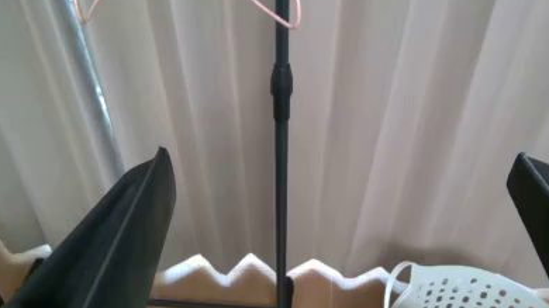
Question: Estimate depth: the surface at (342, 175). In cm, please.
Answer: The depth is 115.7 centimetres.

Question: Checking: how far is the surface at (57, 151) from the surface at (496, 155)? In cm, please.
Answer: I'd say 106.0 centimetres.

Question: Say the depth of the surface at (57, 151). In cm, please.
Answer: It's 117.5 centimetres away.

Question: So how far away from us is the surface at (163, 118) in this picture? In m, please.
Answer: The surface at (163, 118) sits about 1.081 metres away.

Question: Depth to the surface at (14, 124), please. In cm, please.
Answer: Approximately 108.5 centimetres.

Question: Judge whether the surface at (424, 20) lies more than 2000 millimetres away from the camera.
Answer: No.

